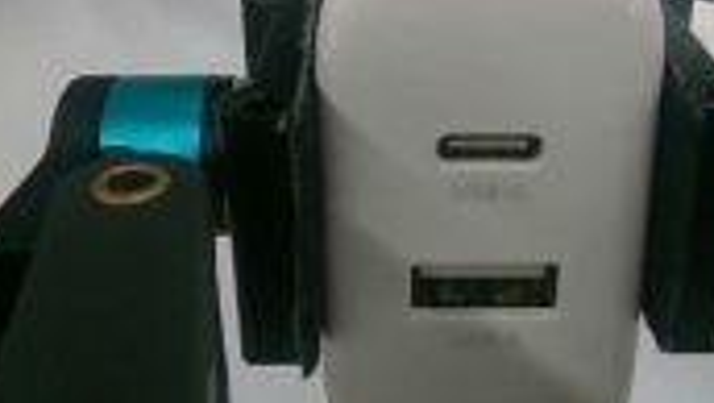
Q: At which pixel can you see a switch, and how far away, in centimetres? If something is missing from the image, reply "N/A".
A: N/A
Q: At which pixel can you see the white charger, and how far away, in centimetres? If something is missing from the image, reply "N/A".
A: x=479, y=193, 9.3 cm
